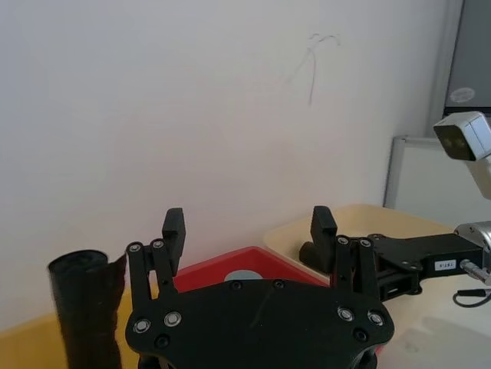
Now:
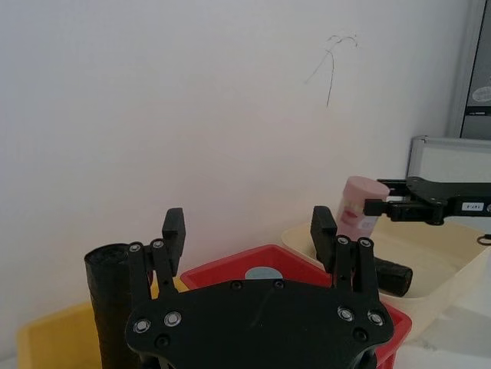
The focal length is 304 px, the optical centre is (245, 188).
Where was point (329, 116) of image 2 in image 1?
[311, 115]
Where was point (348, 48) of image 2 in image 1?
[330, 47]
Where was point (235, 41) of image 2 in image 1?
[215, 38]
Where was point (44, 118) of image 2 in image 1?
[6, 115]
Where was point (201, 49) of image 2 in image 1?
[178, 45]
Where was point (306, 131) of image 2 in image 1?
[288, 130]
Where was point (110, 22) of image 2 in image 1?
[79, 14]
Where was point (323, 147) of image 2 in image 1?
[305, 146]
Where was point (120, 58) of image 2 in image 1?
[91, 52]
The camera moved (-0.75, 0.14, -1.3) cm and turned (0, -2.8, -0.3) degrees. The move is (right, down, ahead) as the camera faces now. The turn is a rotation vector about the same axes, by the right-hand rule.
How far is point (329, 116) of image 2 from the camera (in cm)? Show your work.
Same point in image 1: (311, 115)
Lens distortion: small
Without the rotation = (311, 115) rotated by (0, 2.8, 0.3) degrees = (327, 115)
Parallax in x = 327 - 329 = -2 px, too small to triangulate
Depth by eye ~ 64.3 cm
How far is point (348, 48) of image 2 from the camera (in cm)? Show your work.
Same point in image 1: (330, 47)
Lens distortion: small
Without the rotation = (330, 47) rotated by (0, 2.8, 0.3) degrees = (347, 45)
Parallax in y = 45 - 48 = -3 px, too small to triangulate
Depth by eye ~ 63.2 cm
